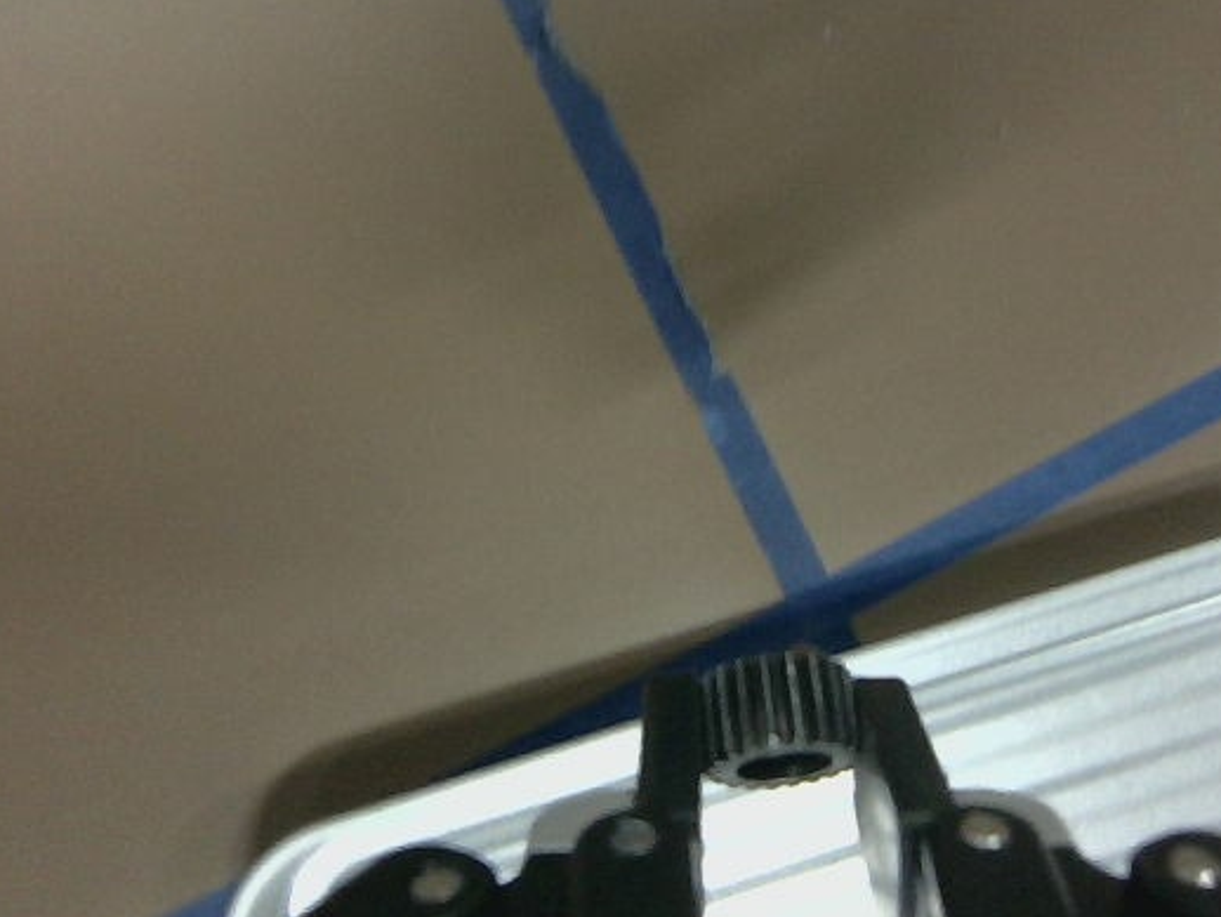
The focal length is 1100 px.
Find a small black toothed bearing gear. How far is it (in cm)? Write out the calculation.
Location: (781, 729)
Edges: (707, 723), (853, 714)
Apparent size = √((853 − 707)² + (723 − 714)²) = 146 px
Actual size ≈ 1.9 cm
Distance = focal length × actual size ÷ apparent size = 1100 × 1.9 ÷ 146 = 14.3 cm
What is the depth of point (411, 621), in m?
0.222
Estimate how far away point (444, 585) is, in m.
0.221
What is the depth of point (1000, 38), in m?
0.220
